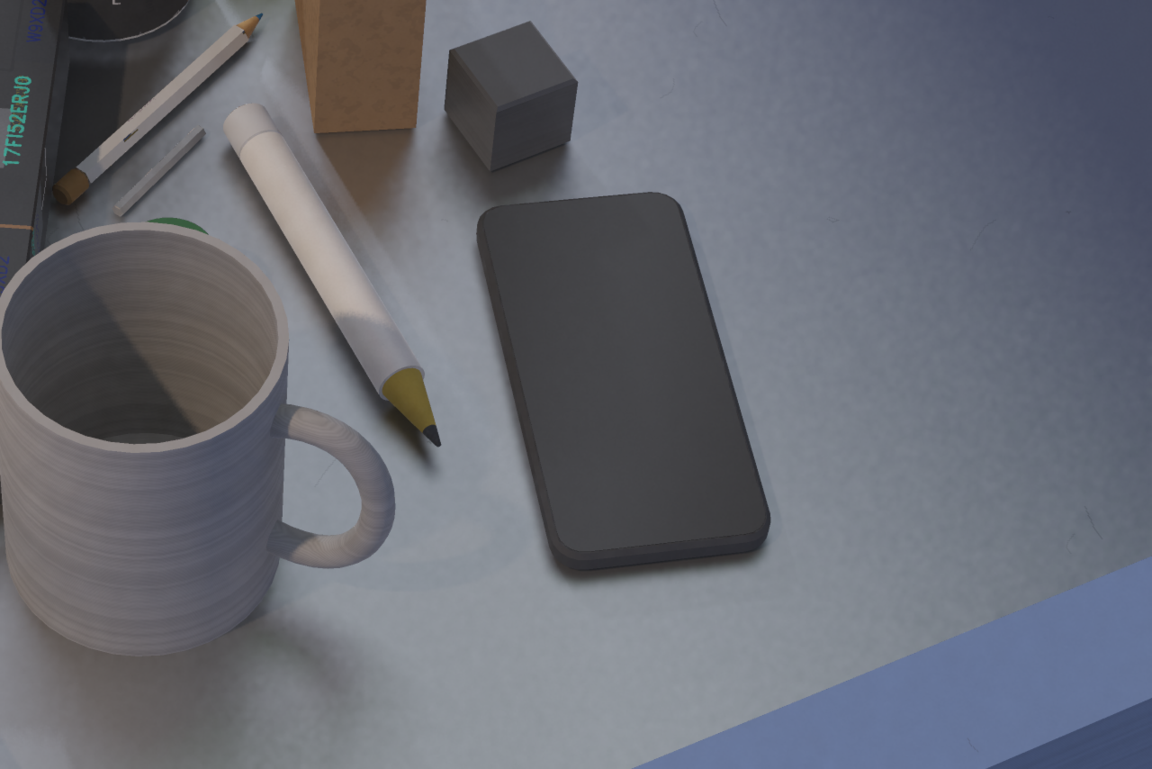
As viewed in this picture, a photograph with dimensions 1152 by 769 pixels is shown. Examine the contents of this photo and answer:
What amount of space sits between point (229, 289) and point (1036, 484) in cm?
27.1

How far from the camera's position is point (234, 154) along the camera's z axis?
111.1 cm

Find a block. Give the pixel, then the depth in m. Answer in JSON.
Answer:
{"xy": [510, 95], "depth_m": 1.096}

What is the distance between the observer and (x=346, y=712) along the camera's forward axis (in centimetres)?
98.0

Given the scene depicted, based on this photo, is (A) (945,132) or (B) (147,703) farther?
(A) (945,132)

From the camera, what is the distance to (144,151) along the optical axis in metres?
1.108

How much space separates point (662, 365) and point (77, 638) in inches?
8.22

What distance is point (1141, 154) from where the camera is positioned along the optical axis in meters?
1.150

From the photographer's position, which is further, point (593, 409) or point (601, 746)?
point (593, 409)

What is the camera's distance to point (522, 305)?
1.071 meters

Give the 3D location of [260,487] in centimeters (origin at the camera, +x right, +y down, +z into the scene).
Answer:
(-9.1, 3.0, 95.3)

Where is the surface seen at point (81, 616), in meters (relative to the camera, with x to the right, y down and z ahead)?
(-0.145, 0.068, 0.974)

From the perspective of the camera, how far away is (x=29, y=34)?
1.087m

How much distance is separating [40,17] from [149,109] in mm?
48

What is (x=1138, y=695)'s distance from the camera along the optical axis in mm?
456

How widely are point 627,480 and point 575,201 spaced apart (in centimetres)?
11.5

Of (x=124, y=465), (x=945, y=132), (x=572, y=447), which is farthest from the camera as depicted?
(x=945, y=132)

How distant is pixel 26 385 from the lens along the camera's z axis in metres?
0.976
